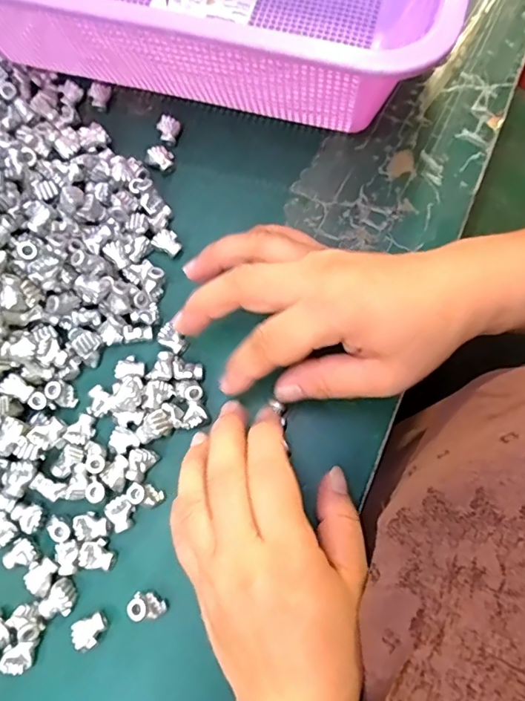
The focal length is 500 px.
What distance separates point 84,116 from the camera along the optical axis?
332mm

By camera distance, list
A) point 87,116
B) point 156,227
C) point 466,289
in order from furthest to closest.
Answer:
point 87,116 > point 156,227 > point 466,289

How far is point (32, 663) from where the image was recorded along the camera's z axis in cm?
25.1

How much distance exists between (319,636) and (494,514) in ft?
0.298

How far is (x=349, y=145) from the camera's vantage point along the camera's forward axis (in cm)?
31.9

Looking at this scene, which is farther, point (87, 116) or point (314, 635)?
point (87, 116)

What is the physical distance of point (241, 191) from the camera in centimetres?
32.0

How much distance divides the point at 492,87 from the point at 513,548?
293 millimetres

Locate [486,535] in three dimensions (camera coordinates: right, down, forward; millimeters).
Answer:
(76, 63, 170)

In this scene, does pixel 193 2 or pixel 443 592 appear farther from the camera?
pixel 193 2

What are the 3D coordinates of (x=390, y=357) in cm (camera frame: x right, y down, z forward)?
(5.9, 0.3, 23.1)

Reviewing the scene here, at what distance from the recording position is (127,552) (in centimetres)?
26.5

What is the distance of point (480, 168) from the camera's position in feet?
1.032

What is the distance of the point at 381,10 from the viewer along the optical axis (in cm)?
32.6

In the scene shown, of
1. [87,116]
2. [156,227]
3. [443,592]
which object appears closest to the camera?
[443,592]

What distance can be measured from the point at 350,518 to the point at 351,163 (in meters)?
0.211

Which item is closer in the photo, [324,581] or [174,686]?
[324,581]

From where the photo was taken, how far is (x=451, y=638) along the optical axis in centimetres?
16.3

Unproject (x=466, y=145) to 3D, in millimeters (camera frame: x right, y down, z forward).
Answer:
(128, -129, 317)

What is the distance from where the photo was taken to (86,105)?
332mm

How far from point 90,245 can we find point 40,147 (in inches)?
3.09

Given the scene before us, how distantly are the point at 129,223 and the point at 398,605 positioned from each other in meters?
0.241

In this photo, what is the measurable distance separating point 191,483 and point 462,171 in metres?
0.248
